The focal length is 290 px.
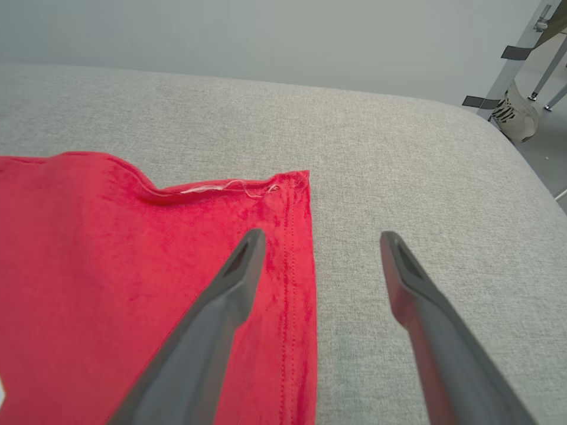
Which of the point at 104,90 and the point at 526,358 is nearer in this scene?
the point at 526,358

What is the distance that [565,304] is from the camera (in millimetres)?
177

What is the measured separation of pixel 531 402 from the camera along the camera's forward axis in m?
0.139

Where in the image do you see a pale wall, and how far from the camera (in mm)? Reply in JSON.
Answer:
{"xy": [230, 29], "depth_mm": 480}

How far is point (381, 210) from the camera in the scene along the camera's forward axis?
0.215 metres

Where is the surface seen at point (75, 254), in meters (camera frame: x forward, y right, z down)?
(0.167, -0.113, 0.023)

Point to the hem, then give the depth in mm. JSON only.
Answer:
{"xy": [295, 283], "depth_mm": 167}

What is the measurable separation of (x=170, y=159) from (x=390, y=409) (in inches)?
8.56

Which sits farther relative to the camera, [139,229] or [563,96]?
[563,96]

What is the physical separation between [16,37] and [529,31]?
0.857m

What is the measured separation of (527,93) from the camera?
1.214 metres

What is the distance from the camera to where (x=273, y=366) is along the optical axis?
0.142 m

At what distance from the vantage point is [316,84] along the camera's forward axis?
1.721ft

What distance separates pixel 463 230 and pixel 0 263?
29.7cm

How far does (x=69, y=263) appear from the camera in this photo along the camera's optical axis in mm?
165

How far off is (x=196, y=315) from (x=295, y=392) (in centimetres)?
9.2

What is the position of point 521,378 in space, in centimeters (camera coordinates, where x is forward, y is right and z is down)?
(14.6, 13.3, 9.3)

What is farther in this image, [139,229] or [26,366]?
[139,229]

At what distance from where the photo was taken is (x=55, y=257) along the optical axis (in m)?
0.169
